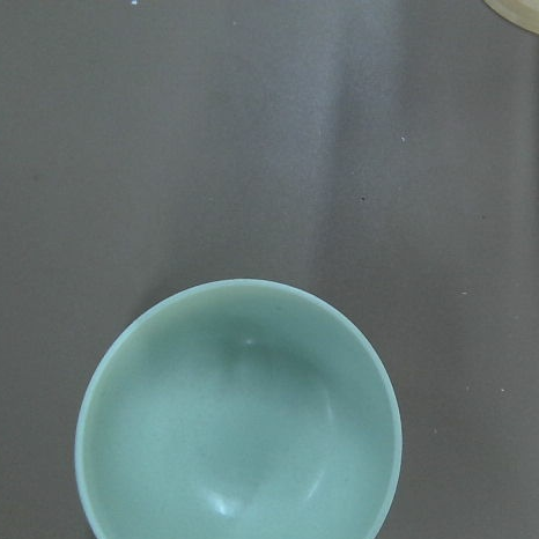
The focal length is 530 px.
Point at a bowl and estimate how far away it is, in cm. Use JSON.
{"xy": [238, 433], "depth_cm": 27.3}
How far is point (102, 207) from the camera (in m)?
0.296
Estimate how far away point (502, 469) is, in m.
0.279
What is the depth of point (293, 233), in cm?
29.9
